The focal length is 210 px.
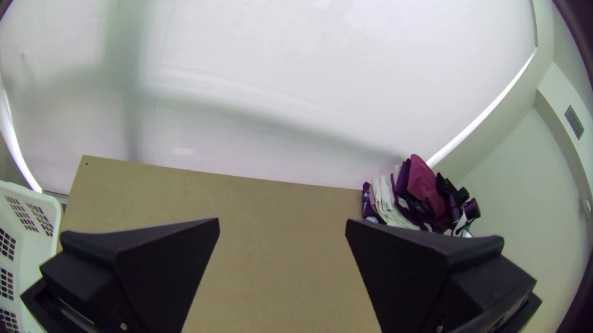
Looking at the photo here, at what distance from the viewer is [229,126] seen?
19.86 inches

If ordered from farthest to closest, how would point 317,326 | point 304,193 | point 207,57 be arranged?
point 304,193
point 317,326
point 207,57

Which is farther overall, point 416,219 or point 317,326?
point 416,219

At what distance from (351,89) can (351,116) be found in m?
0.097

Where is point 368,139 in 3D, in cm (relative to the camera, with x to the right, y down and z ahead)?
(29.4, -10.5, 67.5)

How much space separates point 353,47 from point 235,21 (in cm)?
25.3

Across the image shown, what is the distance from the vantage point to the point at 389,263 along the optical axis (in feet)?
0.222

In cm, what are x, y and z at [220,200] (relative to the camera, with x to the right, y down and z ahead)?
(-15.1, 7.4, 50.6)

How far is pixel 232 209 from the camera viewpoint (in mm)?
508

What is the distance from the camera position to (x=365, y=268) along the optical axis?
3.36 inches

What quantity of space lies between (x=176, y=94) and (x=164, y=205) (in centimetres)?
24.8

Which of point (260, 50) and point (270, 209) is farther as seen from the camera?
point (270, 209)

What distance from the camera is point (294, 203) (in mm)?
611

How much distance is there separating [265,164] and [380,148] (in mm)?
437

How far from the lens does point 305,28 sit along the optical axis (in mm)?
342

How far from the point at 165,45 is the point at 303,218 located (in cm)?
54.4

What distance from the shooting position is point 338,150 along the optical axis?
0.680 meters

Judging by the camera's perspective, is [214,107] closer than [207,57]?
No

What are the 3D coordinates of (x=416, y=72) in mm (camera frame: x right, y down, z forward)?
(383, -279, 469)

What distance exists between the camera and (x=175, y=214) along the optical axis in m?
0.431

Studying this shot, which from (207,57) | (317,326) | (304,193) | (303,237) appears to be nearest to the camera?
(207,57)

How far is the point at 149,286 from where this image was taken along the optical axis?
0.049m

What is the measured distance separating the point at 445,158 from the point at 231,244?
116.7cm
